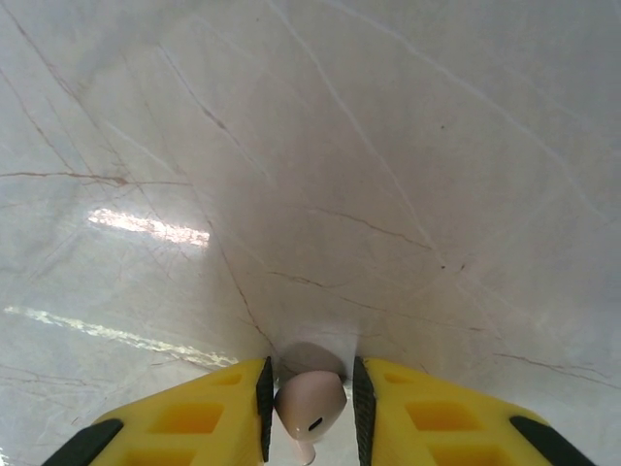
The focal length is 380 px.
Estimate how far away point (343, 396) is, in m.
0.091
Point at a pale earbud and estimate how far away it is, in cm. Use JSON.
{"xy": [311, 400], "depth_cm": 8.7}
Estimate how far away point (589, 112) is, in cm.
6.2
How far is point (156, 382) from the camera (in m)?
0.099
